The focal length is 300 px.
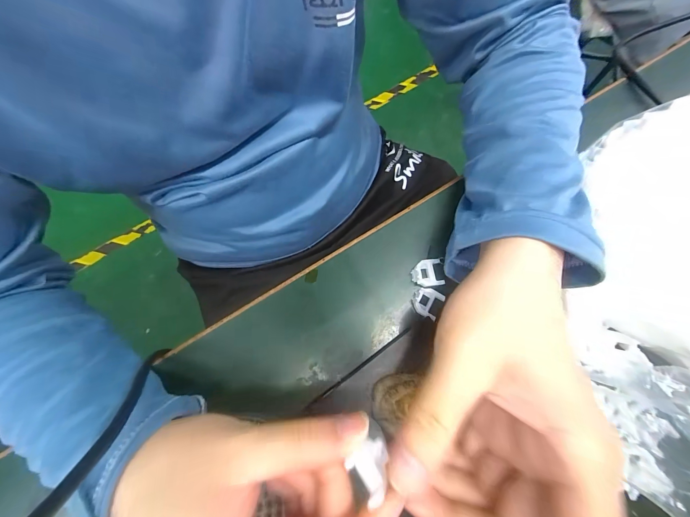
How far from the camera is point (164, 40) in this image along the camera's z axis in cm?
17.4

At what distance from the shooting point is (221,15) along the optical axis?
0.18 m

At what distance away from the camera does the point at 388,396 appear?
0.624 feet

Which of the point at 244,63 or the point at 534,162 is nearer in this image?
the point at 534,162

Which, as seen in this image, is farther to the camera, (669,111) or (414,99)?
(414,99)

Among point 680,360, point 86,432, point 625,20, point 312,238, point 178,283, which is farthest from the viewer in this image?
point 178,283

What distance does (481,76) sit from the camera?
25.4 centimetres

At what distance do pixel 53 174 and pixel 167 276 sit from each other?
0.92m

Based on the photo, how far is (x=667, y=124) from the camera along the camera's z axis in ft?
0.69

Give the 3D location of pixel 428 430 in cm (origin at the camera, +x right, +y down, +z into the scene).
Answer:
(3.4, 7.1, 12.2)

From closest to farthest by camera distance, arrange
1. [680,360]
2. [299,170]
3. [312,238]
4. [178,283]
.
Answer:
[680,360], [299,170], [312,238], [178,283]

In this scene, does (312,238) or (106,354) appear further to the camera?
(312,238)

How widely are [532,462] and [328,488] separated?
8.9 centimetres

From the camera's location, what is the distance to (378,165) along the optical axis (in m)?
0.45

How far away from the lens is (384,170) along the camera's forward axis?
1.457 ft

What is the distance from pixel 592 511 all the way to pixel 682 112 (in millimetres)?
268

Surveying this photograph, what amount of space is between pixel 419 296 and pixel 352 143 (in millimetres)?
224

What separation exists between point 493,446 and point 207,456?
13.7 cm

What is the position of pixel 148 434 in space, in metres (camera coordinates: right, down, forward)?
(-0.098, 0.088, 0.149)

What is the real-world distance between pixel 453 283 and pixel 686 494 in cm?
15.5

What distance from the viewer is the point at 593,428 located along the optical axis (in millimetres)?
107

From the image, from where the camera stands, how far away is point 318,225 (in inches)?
14.83

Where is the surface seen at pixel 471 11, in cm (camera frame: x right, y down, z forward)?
(9.8, -19.1, 22.9)
